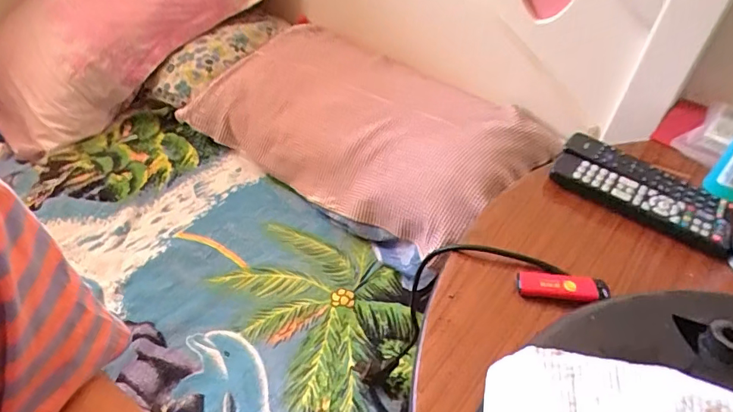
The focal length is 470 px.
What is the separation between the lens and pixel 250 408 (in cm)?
63.2

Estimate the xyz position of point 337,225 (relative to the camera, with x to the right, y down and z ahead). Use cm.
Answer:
(-5.1, 3.5, 84.0)

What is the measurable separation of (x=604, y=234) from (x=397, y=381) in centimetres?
33.4

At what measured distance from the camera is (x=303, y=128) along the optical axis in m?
0.874

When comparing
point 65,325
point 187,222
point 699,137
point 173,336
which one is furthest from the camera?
point 187,222

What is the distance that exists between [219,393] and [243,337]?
0.088 metres

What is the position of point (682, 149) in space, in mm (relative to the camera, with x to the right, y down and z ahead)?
(398, -71, 594)

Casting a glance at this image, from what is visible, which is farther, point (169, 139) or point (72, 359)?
point (169, 139)

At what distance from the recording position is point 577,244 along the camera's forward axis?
0.493 meters

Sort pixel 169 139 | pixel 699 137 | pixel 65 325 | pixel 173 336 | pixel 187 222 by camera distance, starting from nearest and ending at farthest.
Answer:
pixel 65 325 → pixel 699 137 → pixel 173 336 → pixel 187 222 → pixel 169 139

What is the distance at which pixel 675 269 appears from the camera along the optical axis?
1.563ft

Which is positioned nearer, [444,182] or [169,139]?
[444,182]

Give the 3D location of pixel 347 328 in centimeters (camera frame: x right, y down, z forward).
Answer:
(-2.8, 18.6, 71.7)

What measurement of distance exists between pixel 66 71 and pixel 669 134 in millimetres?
1053

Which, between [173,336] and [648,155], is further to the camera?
[173,336]

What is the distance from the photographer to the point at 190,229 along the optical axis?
32.94 inches

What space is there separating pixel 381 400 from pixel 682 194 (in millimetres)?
444

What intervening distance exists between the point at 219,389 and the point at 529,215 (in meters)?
0.470

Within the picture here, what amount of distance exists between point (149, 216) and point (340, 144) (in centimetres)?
37.0

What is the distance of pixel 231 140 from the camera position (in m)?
0.961

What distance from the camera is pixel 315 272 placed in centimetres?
79.4

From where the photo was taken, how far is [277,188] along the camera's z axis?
3.009ft

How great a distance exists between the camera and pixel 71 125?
0.940m
